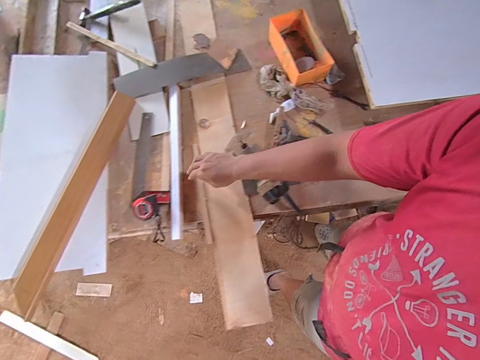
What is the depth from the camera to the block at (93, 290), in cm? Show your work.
Edge pixels: (76, 289), (111, 290)
True size across the view ≈ 20.3 cm
Apparent size = sqrt((111 - 76)^2 + (290 - 289)^2) = 35 px
Focal length ≈ 240 px
Depth = focal length * true size / apparent size = 240 * 20.3 / 35 = 139.2 cm
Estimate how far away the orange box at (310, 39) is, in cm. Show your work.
Edge pixels: (279, 14), (319, 82)
True size across the view ≈ 26.2 cm
Apparent size = sqrt((319 - 279)^2 + (82 - 14)^2) = 79 px
Depth = focal length * true size / apparent size = 240 * 26.2 / 79 = 79.6 cm
